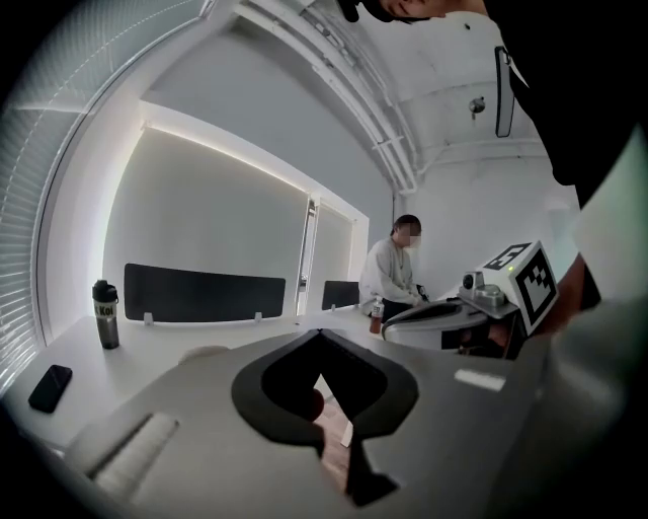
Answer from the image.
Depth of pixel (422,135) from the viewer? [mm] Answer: 2539
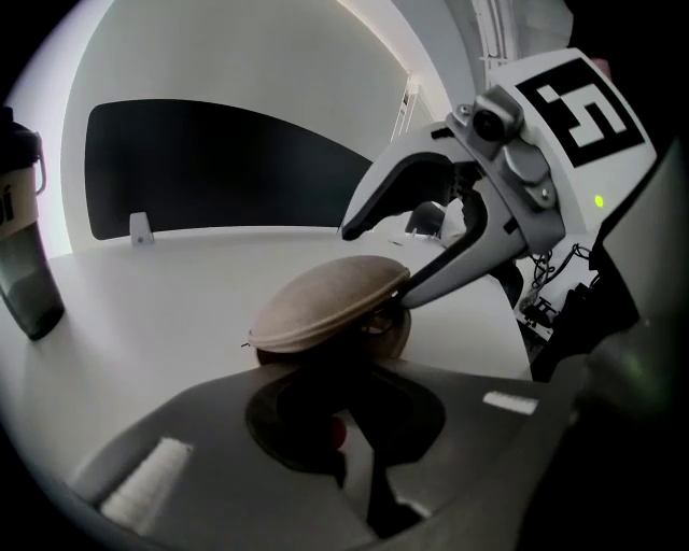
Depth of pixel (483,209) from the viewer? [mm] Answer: 74
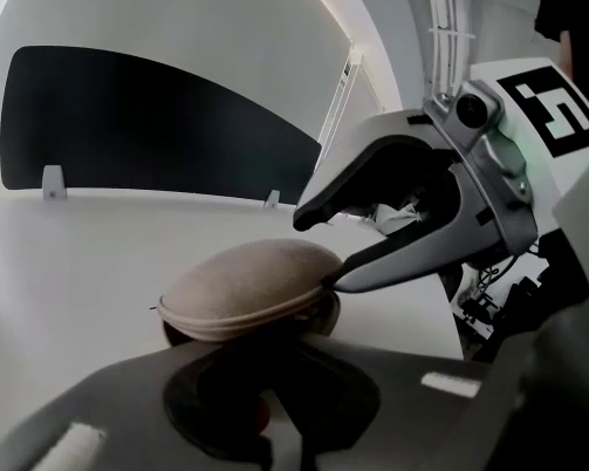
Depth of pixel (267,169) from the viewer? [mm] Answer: 488
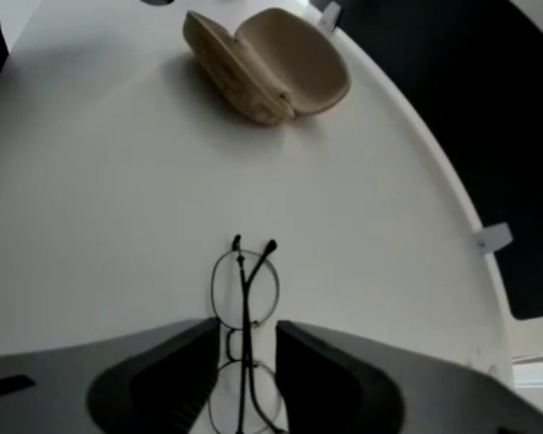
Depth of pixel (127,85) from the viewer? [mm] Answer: 173
